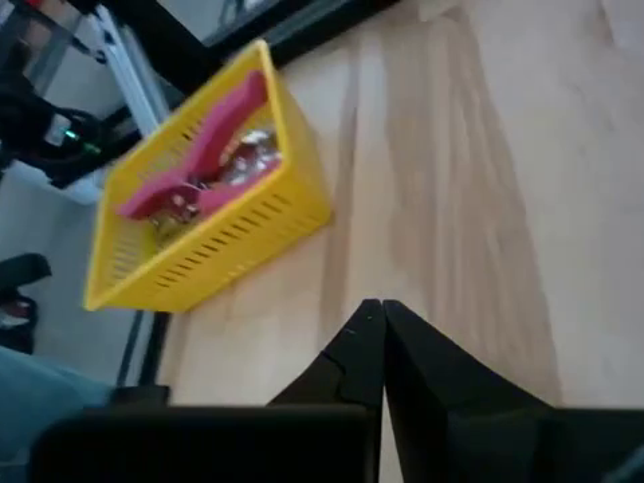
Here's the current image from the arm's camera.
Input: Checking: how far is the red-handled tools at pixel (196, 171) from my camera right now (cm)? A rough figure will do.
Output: 26 cm
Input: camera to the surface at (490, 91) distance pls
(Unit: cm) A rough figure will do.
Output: 21 cm
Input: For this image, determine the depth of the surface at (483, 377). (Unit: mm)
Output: 65 mm
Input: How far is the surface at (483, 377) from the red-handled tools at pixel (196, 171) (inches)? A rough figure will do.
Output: 9 in
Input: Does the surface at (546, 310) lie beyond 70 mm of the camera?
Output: yes
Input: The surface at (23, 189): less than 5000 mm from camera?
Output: yes
